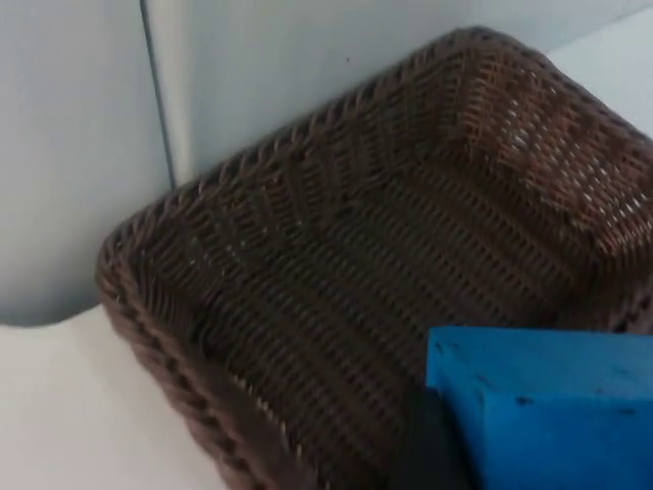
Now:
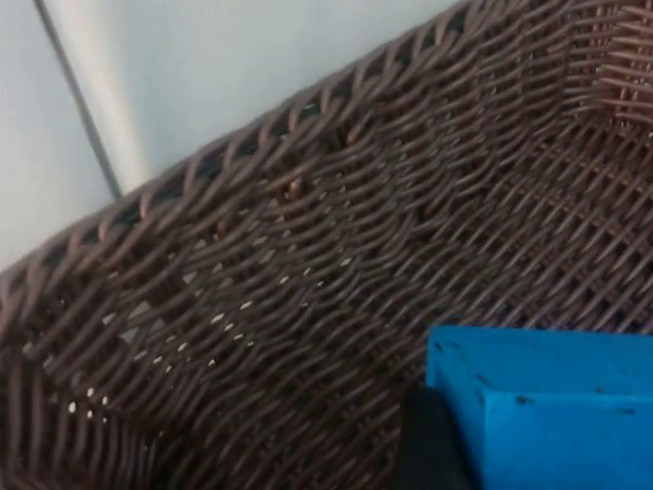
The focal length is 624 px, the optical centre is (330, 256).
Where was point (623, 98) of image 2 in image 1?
[474, 134]
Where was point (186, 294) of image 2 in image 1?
[215, 234]
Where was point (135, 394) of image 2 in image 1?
[186, 285]
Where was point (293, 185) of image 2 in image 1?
[274, 179]
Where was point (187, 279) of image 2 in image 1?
[216, 226]
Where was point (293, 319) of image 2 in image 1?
[267, 253]
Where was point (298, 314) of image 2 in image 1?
[270, 251]
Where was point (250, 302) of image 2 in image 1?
[245, 242]
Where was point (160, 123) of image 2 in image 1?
[203, 139]
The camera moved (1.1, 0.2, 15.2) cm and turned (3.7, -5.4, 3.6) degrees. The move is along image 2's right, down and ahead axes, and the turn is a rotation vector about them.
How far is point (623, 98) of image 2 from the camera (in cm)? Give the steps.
Match in image 1: (474, 134)
Lens distortion: small
Without the rotation = (474, 134) rotated by (-3.7, 5.4, -3.6) degrees = (529, 162)
Parallax in x = 529 - 623 = -94 px
Pixels from centre = 529 - 330 = 199 px
Depth = (focal length * move right - pixels from centre * move ahead) / parallax = (624 * 1.1 - 199 * 15.2) / (-94) = (686.4 - 3024.8) / (-94) = -2338.4 / (-94) = 24.9 cm
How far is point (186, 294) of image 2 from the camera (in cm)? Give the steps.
Match in image 1: (215, 234)
Lens distortion: small
Without the rotation = (215, 234) rotated by (-3.7, 5.4, -3.6) degrees = (275, 280)
Parallax in x = 275 - 186 = 89 px
Pixels from centre = 275 - 330 = -55 px
Depth = (focal length * move right - pixels from centre * move ahead) / parallax = (624 * 1.1 - (-55) * 15.2) / 89 = (686.4 - (-836)) / 89 = 1522.4 / 89 = 17.1 cm
